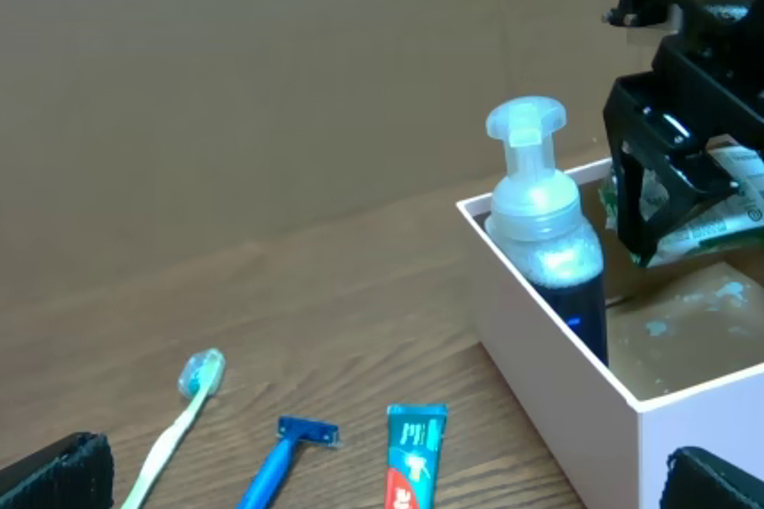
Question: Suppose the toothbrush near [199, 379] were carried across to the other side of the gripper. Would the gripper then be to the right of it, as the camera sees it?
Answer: no

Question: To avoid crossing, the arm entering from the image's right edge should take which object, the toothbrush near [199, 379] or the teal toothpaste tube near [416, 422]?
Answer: the teal toothpaste tube

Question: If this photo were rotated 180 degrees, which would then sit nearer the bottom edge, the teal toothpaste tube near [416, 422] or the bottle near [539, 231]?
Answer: the bottle

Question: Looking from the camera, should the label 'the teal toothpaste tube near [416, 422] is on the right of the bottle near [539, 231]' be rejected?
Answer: yes

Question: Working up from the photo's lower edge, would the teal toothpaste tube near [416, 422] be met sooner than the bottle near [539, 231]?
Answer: yes

